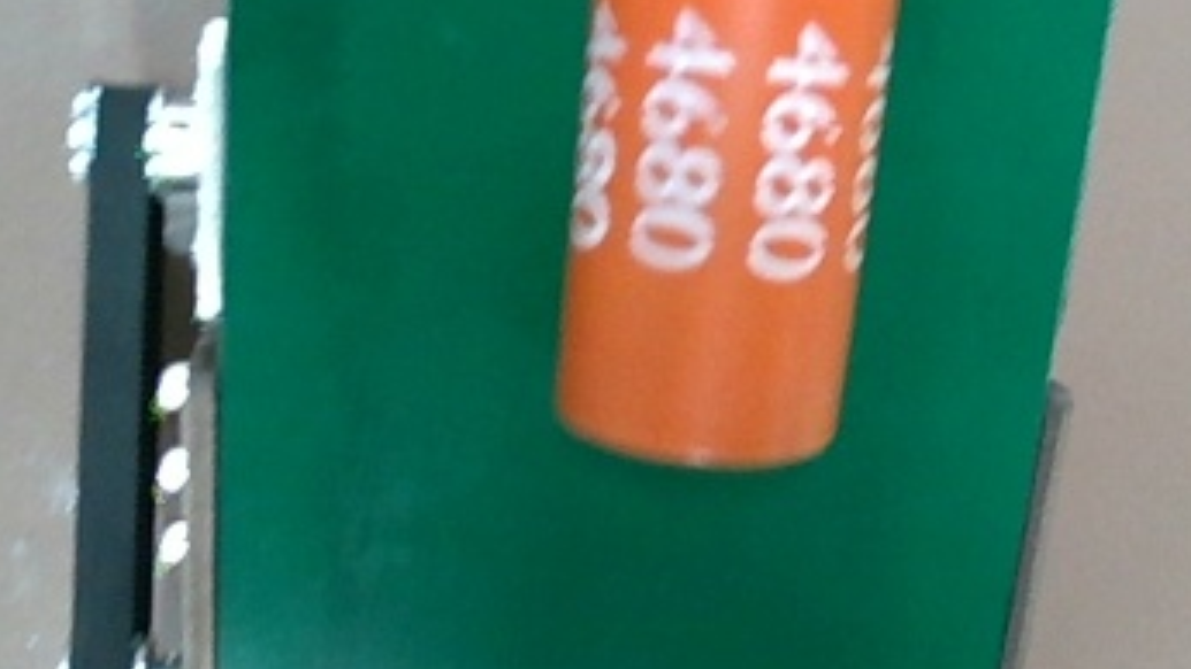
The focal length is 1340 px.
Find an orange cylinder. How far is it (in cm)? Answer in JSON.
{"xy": [743, 8], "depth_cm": 18.8}
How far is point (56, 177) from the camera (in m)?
0.270
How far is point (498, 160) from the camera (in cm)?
21.8
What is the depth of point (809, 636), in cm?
25.5
